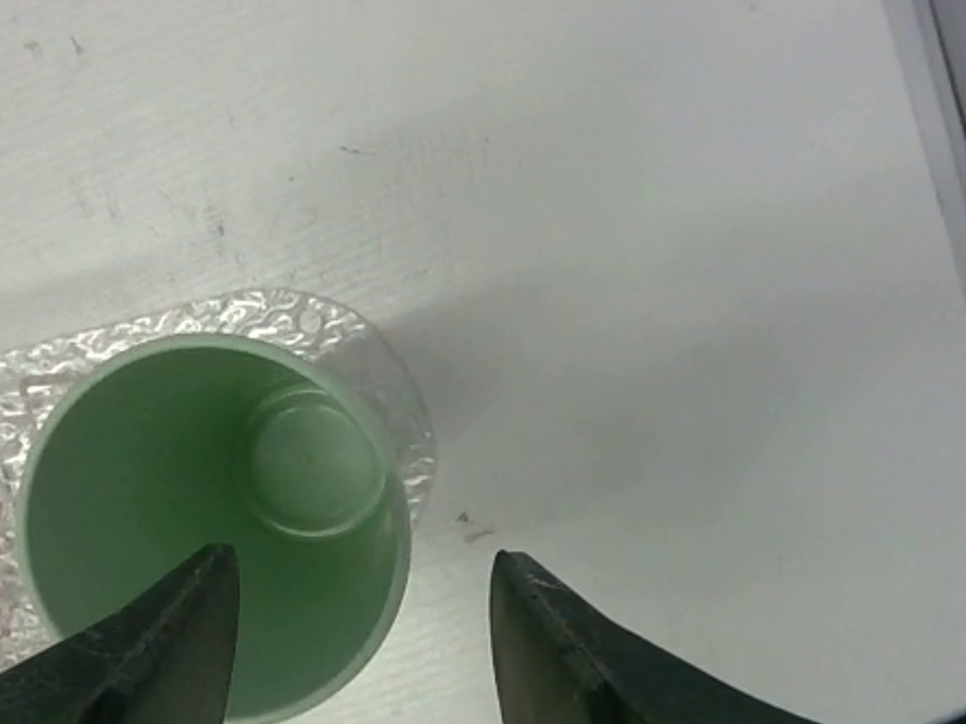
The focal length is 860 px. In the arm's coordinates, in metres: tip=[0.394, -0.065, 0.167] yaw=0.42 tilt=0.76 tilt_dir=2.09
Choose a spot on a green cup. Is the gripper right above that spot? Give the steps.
Green cup: at (199, 441)
Where the gripper would land: (378, 530)
Offset right in the picture: about -0.064 m
Offset up in the picture: about 0.010 m
Picture right, in the arm's axes = (cos(yaw), sin(yaw)) = (cos(0.42), sin(0.42)) = (0.913, 0.408)
Picture up, in the arm's axes = (-sin(yaw), cos(yaw)) = (-0.408, 0.913)
Move = offset right * picture right + offset up * picture up = -0.064 * (0.913, 0.408) + 0.010 * (-0.408, 0.913) = (-0.063, -0.017) m
New position = tip + move = (0.394, -0.065) + (-0.063, -0.017) = (0.331, -0.082) m
Distance to move = sqrt((-0.063)^2 + (-0.017)^2) = 0.065 m
Lined up (within 0.02 m)? 0.065 >= 0.02, so no
